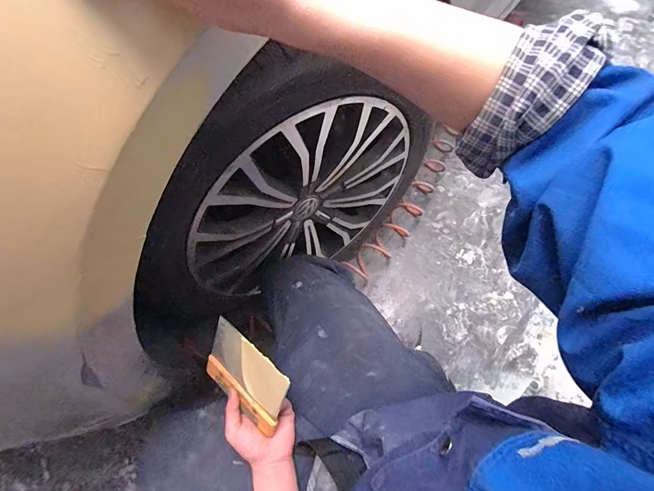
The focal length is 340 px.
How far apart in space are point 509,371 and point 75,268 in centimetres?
92.8

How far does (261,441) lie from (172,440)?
22.4cm

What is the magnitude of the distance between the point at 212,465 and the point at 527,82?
64.1cm

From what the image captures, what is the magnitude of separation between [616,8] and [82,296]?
2.27 meters

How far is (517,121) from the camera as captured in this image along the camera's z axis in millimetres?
224

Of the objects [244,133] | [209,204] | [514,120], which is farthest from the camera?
[209,204]

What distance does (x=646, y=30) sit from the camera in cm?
148.8

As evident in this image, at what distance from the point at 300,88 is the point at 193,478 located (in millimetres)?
612

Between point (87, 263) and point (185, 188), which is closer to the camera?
point (87, 263)

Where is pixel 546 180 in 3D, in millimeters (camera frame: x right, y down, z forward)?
(150, -45, 235)

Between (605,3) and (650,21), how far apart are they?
20.1cm

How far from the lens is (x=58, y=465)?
83.1 cm

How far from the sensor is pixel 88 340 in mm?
361

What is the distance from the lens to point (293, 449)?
20.24 inches

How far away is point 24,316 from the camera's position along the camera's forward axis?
0.30 m

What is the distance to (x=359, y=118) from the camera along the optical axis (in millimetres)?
545

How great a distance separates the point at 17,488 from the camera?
31.86 inches

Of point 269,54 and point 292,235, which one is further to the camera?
point 292,235

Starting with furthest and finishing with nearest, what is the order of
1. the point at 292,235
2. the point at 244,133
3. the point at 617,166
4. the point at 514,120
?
the point at 292,235 > the point at 244,133 > the point at 514,120 > the point at 617,166

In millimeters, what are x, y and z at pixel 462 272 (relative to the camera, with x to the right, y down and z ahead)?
(385, 76, 968)

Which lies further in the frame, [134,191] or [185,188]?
[185,188]

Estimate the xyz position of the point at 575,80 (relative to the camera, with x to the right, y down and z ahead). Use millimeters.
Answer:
(154, -102, 211)

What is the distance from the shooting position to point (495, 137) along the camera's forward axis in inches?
9.44
